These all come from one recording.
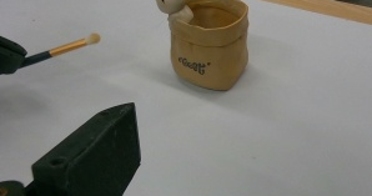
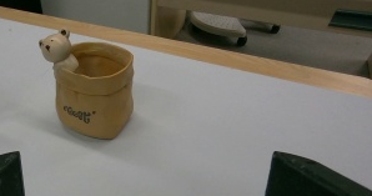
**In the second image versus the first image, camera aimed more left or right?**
Right.

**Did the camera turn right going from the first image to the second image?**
Yes.

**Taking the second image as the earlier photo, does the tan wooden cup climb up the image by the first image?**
Yes.

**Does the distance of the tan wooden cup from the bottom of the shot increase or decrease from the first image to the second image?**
Decrease.

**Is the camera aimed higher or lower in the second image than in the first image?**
Higher.

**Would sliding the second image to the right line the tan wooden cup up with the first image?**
Yes.

